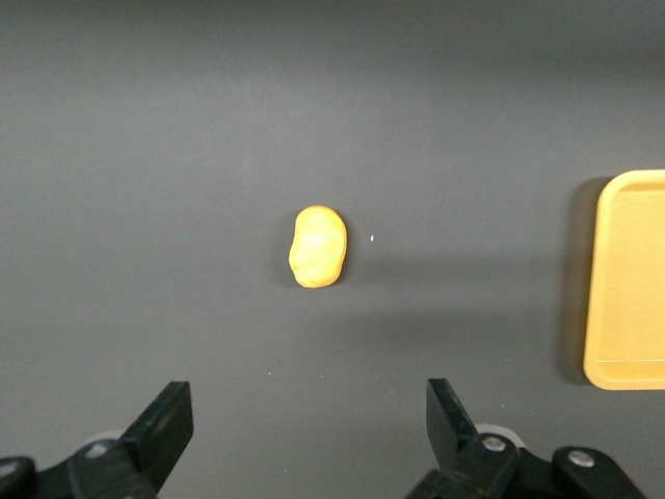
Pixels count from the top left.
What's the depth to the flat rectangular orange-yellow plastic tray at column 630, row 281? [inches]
19.0 in or so.
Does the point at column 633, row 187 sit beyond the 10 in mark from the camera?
yes
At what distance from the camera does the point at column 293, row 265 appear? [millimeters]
About 446 mm.
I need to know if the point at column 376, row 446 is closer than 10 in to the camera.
no
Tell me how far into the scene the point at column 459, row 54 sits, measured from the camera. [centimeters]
Looks like 44.8 cm.
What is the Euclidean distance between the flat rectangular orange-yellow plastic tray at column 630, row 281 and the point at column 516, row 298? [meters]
0.136 m
